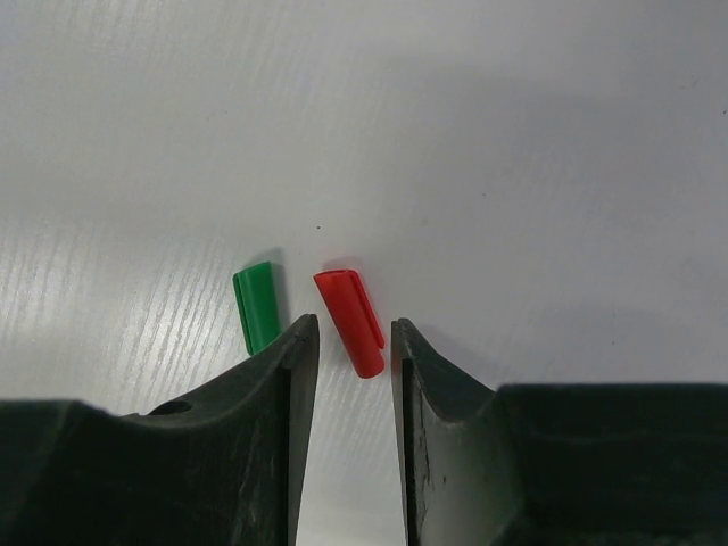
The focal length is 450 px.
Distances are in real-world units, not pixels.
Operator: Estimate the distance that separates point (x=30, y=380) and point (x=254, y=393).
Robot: 0.137 m
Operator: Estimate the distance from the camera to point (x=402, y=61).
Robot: 0.147 m
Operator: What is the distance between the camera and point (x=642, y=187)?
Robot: 0.161 m
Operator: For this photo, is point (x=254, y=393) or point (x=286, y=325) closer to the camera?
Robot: point (x=254, y=393)
